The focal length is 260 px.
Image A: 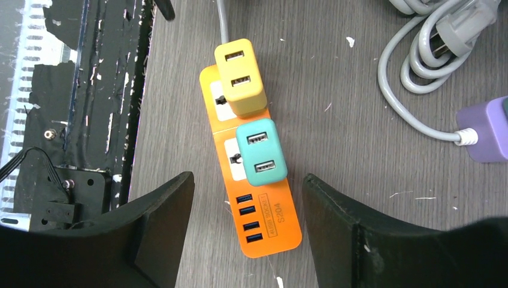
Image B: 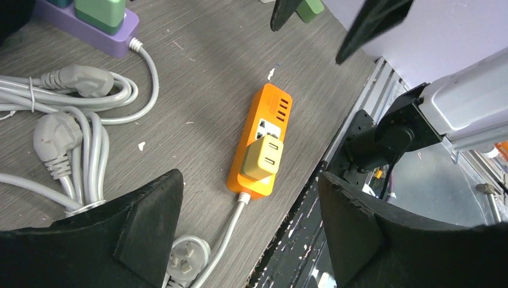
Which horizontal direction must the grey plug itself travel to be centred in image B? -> right
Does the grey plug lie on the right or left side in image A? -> right
